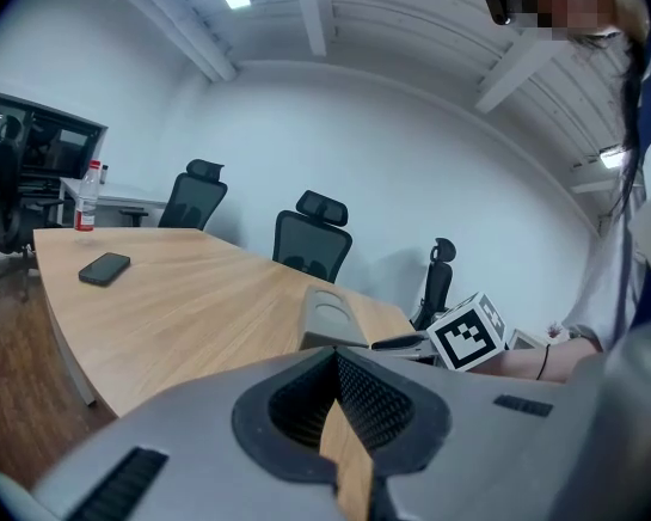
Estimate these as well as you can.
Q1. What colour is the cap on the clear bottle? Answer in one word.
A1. Red

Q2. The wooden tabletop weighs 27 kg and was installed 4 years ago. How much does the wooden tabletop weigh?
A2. The wooden tabletop weighs 27 kg.

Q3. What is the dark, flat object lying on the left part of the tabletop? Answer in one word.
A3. Phone

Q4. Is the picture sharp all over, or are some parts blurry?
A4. The room is fairly clear, but the grey shape at the lower right edge is blurry.

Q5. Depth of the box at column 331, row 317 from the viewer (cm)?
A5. 36.5cm from the camera.

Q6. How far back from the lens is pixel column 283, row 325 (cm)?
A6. Pixel column 283, row 325 sits about 39.0cm away.

